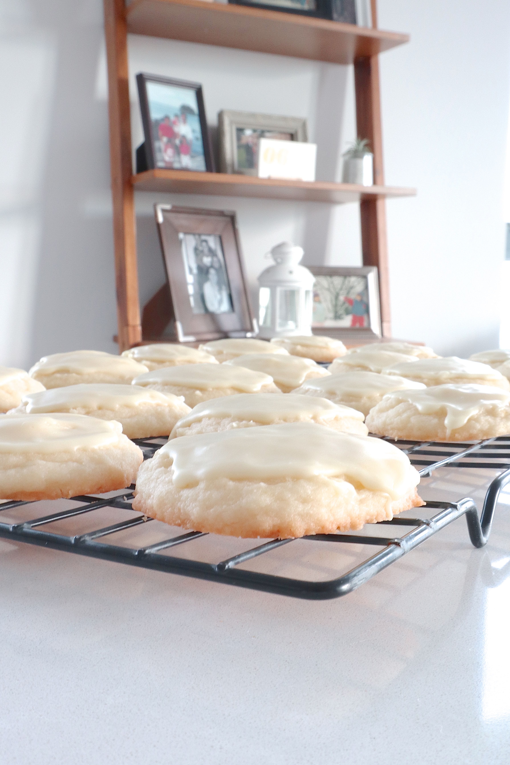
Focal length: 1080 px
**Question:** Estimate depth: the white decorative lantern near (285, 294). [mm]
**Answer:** About 2371 millimetres

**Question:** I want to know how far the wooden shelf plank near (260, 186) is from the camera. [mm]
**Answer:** About 2320 millimetres

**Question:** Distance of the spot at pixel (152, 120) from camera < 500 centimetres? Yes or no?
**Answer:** Yes

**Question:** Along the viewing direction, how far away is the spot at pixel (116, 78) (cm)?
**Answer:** About 219.1 centimetres

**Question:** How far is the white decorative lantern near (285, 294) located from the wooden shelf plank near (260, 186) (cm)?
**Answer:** About 24.2 centimetres

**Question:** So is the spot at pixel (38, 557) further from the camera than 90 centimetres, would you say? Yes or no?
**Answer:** Yes

